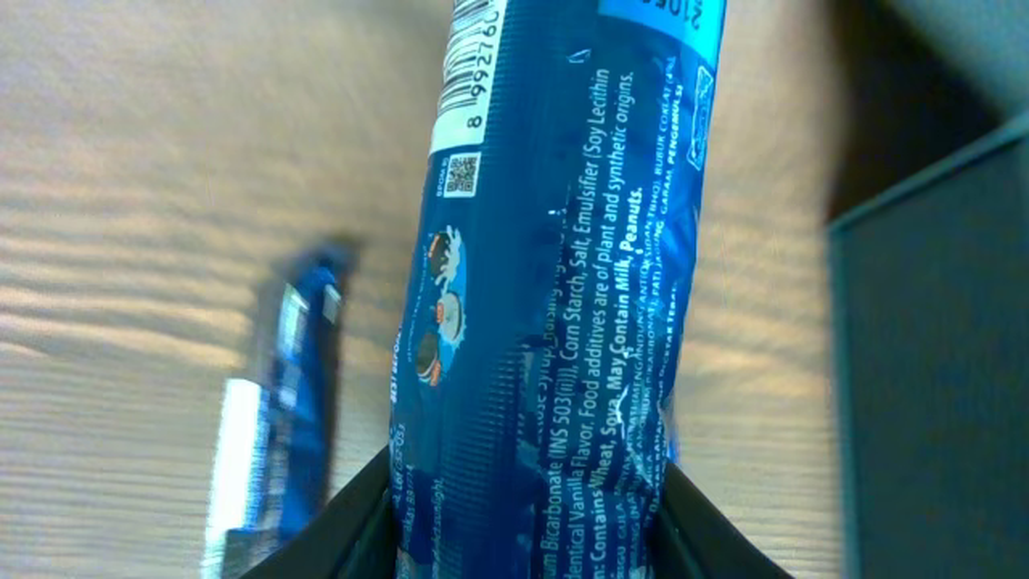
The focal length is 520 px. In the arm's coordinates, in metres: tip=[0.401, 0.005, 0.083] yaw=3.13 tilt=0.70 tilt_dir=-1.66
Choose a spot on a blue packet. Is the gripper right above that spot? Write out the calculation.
Blue packet: pixel (541, 336)
Spot straight below the gripper: (512, 474)
Offset right in the picture ≈ 0.001 m
Offset up in the picture ≈ 0.020 m
Picture right, in the arm's axes = (cos(yaw), sin(yaw)) = (cos(3.13), sin(3.13)) = (-1.000, 0.012)
Picture up, in the arm's axes = (-sin(yaw), cos(yaw)) = (-0.012, -1.000)
Move = offset right · picture right + offset up · picture up = 0.001 · (-1.000, 0.012) + 0.020 · (-0.012, -1.000) = (-0.001, -0.020) m
New position = tip + move = (0.401, 0.005) + (-0.001, -0.020) = (0.400, -0.015) m
Length of the move = √((-0.001)² + (-0.020)²) = 0.02002 m
Lined up (within 0.02 m)? 0.02002 ≥ 0.02, so no
